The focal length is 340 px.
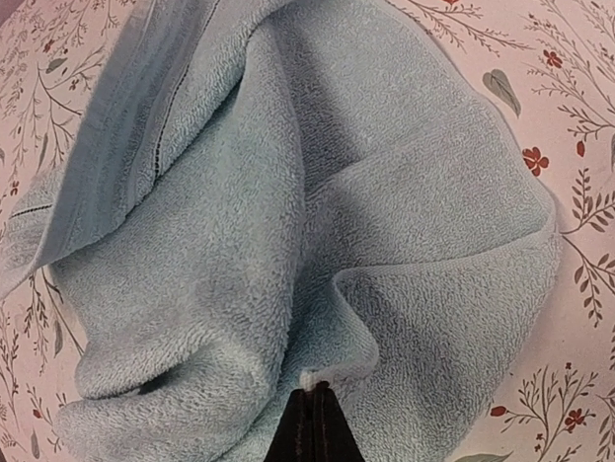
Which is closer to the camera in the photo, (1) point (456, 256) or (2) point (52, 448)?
(1) point (456, 256)

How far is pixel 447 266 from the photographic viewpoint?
0.142 meters

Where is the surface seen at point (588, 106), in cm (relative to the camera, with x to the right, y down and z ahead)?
(17.4, -7.7, 14.7)

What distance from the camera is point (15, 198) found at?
0.210m

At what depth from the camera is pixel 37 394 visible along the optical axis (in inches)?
6.90

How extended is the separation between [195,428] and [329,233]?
0.107 meters

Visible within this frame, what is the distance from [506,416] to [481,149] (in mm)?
136

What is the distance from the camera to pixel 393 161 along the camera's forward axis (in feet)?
0.520

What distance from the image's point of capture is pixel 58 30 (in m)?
0.249

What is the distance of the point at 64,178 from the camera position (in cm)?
14.3

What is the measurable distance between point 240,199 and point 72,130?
0.171m

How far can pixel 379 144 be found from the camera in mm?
161

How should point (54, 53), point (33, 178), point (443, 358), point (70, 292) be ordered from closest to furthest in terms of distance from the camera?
point (443, 358) → point (70, 292) → point (33, 178) → point (54, 53)

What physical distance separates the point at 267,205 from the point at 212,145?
4.9 cm

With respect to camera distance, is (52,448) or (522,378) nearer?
(522,378)

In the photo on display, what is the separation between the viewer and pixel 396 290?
0.143m

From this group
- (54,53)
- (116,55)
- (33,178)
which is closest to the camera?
(116,55)

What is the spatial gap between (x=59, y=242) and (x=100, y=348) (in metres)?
0.062

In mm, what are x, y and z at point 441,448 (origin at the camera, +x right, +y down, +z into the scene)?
(62, 100, 124)

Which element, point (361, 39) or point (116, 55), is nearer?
point (116, 55)

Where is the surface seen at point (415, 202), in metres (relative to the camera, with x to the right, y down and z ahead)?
(0.051, -0.013, 0.154)

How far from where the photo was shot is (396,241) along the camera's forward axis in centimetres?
15.3

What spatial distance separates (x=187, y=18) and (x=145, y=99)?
2.16 inches
